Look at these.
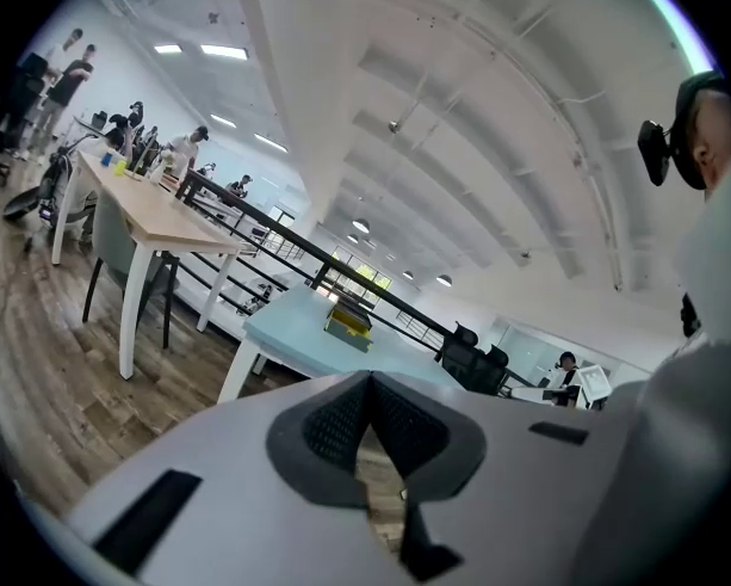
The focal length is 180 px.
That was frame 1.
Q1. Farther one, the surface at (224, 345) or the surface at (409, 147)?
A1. the surface at (409, 147)

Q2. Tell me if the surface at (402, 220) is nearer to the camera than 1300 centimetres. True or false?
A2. true

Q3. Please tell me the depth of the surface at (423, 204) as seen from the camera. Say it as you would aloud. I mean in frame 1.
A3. four hundred fifty-three centimetres

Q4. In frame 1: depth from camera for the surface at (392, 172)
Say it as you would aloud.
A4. three hundred ninety-nine centimetres

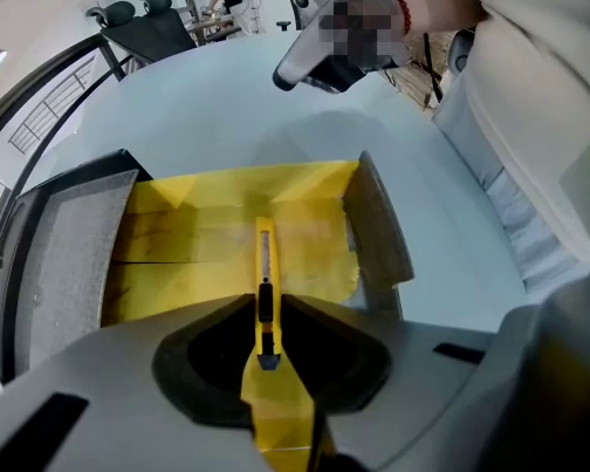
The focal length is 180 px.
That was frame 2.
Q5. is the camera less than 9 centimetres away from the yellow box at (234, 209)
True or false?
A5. false

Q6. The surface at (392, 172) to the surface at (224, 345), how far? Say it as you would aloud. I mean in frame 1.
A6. four hundred eighty-two centimetres

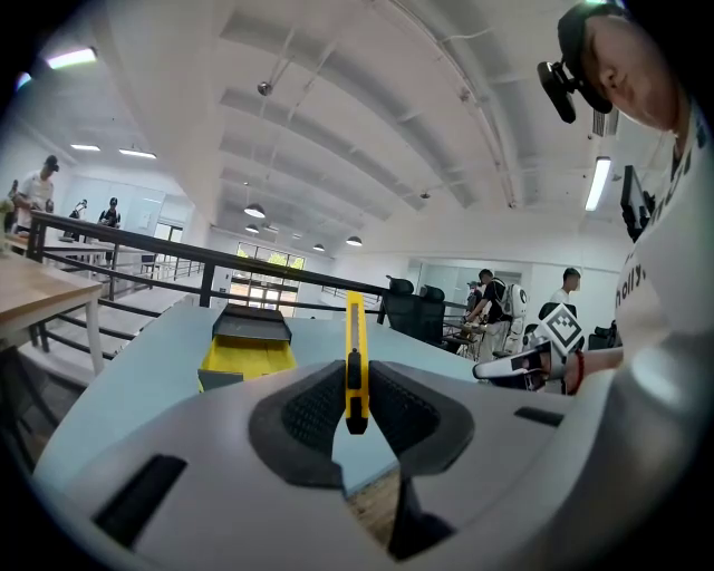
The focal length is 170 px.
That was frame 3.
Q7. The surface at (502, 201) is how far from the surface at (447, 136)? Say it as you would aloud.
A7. two hundred twenty-two centimetres

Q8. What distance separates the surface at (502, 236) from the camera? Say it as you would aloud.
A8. three hundred thirty-one centimetres

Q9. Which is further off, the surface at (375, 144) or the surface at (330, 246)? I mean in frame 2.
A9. the surface at (375, 144)

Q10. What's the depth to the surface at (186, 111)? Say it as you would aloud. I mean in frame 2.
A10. twenty centimetres

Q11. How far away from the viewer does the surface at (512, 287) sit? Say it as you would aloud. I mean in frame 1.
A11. four hundred thirty-seven centimetres

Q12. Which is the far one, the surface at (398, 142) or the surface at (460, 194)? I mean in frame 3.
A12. the surface at (460, 194)

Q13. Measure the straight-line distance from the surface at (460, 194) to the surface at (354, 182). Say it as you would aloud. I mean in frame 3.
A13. two hundred eighty-three centimetres

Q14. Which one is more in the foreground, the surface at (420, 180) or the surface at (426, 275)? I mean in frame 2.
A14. the surface at (426, 275)

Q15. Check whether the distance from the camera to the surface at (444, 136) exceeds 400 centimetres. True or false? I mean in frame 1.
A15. false

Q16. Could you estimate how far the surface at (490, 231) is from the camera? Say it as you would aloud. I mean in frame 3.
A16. three hundred fifty-three centimetres

